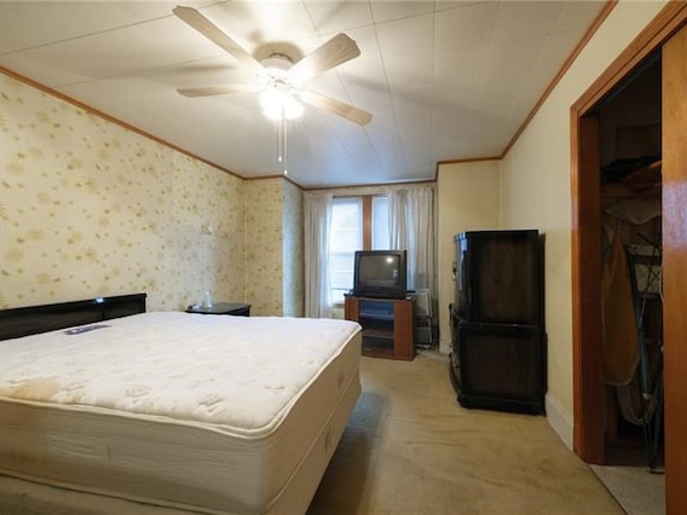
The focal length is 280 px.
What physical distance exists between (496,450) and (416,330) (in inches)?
80.6

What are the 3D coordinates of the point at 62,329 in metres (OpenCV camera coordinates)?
(-1.99, 0.51, 2.06)

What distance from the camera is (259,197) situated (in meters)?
4.21

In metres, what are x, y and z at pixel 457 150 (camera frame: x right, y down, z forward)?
(1.32, -1.22, 3.11)

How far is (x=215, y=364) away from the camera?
1262mm

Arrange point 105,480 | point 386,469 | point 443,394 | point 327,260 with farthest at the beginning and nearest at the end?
1. point 327,260
2. point 443,394
3. point 386,469
4. point 105,480

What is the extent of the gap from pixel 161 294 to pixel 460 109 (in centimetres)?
333

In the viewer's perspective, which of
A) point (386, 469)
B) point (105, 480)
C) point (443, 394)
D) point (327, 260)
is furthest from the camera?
point (327, 260)

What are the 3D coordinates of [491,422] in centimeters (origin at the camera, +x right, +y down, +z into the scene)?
(109, 121, 198)

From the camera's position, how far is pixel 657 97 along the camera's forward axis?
5.44ft

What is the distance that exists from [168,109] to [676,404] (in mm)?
3386

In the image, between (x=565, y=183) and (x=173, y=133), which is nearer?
(x=565, y=183)

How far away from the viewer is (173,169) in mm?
3063

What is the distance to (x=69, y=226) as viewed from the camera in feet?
7.15

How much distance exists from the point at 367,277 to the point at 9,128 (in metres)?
3.33

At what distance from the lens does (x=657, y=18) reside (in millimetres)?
975

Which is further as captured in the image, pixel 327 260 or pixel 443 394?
pixel 327 260

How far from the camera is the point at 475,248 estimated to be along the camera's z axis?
2.24 meters

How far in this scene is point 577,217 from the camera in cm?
156

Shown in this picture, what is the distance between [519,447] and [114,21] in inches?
131

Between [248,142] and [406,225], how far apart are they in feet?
7.99

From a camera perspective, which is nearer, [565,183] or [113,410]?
[113,410]

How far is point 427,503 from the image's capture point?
4.33ft
